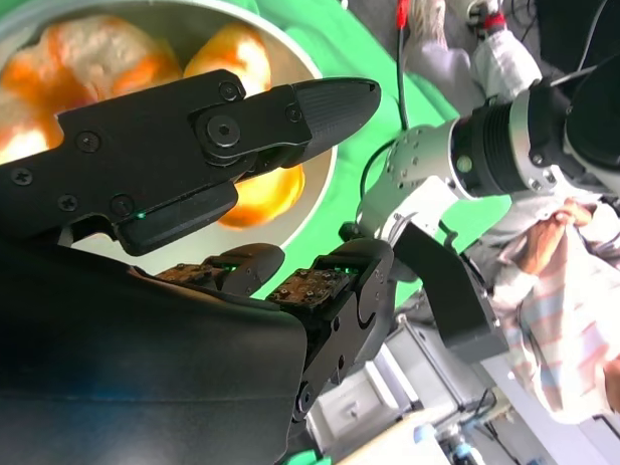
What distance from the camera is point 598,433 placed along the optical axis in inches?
103.07

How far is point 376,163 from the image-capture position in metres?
0.40

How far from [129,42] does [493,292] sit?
1.05 meters

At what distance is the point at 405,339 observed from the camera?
231.2 centimetres

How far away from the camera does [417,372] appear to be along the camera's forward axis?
218.5 cm

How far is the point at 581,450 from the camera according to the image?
2644mm

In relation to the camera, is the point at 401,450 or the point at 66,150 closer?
the point at 66,150

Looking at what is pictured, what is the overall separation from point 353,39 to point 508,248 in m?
0.75

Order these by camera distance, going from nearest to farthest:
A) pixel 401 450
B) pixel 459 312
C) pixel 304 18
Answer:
pixel 459 312 < pixel 304 18 < pixel 401 450

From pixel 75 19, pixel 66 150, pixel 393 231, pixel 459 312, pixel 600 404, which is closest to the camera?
pixel 66 150

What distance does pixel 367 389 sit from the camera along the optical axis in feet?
6.66

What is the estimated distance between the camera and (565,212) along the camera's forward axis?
35.90 inches

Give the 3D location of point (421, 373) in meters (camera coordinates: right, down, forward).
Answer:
(0.624, 0.788, 2.171)

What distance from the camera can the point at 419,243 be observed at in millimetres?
265

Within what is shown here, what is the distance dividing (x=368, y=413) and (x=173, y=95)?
2158 mm

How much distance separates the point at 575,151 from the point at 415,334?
2.26 metres

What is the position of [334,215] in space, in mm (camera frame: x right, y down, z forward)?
(27, -19, 442)

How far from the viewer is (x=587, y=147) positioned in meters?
0.19

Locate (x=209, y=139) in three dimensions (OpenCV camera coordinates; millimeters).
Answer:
(-20, -19, 78)

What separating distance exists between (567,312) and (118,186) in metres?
1.10

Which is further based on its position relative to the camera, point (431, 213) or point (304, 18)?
point (304, 18)

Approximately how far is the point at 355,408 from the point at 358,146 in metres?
1.94
